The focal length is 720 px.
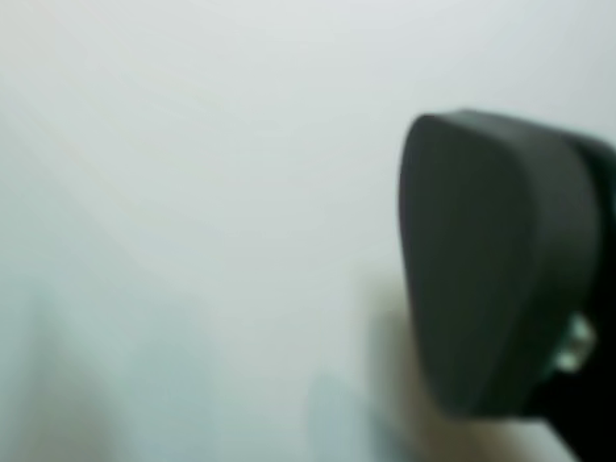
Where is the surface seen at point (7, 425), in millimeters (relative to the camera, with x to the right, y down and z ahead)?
(-107, 70, 242)

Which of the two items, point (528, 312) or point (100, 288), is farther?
point (100, 288)

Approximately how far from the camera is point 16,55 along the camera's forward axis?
225 millimetres

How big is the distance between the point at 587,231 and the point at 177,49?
0.544 ft

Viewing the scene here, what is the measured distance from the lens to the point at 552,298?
2.89 inches

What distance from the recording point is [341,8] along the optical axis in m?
0.204

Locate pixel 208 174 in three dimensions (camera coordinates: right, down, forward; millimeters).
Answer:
(-31, -17, 217)

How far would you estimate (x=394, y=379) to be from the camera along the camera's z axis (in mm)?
214

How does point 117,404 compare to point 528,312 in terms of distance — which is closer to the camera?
point 528,312

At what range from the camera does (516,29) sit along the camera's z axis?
19.7 cm

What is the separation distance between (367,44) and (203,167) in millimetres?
59

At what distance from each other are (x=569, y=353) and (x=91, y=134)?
17.8cm

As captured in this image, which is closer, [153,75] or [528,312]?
[528,312]

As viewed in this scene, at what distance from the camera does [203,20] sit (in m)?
0.211

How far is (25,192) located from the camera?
230mm

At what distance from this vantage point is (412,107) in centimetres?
20.4

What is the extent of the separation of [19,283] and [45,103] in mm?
63

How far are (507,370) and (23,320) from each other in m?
0.197

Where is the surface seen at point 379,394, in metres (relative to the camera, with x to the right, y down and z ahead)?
(0.019, 0.046, 0.215)

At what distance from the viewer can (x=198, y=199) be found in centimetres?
21.8

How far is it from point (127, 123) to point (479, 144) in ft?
0.521
